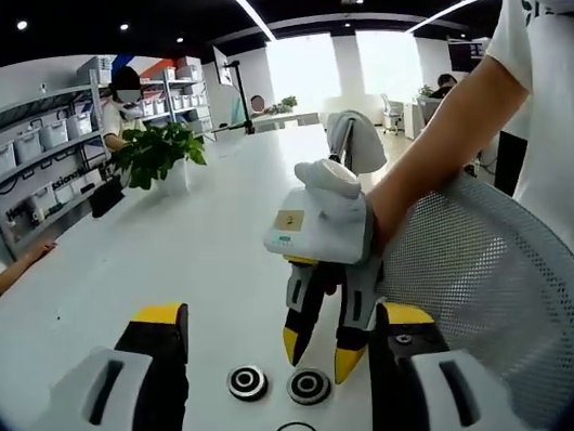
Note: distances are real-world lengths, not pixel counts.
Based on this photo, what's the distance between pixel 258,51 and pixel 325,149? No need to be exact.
5.30 m
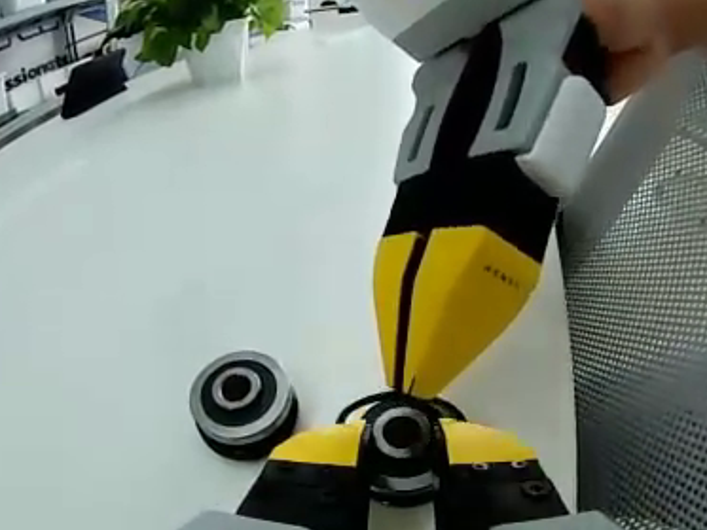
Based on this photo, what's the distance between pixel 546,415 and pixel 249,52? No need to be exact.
1.32 m
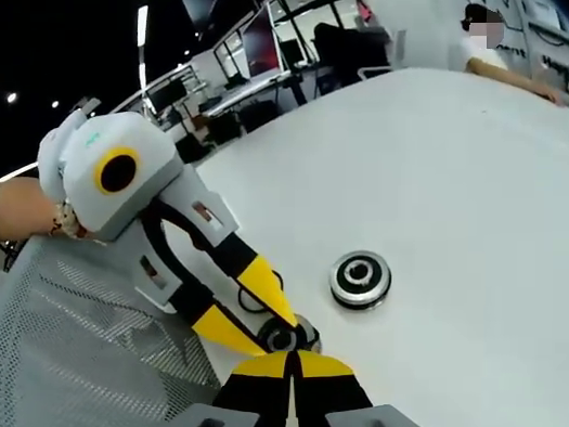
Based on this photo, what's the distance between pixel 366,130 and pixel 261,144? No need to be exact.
0.22 m
